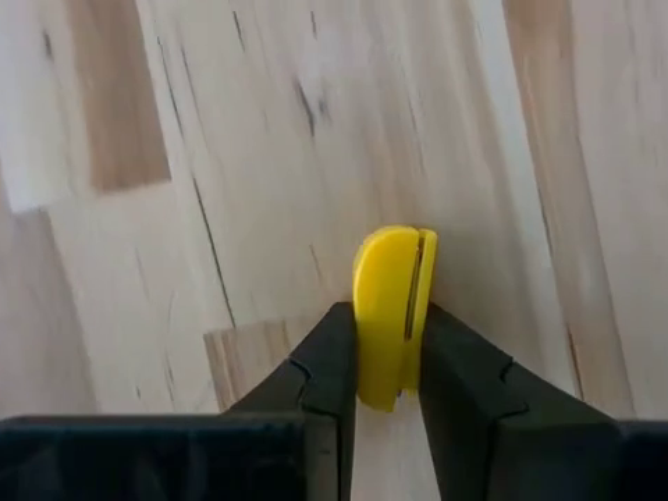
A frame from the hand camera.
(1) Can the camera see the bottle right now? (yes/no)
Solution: no
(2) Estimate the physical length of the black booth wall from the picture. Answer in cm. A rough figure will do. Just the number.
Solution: not in the image
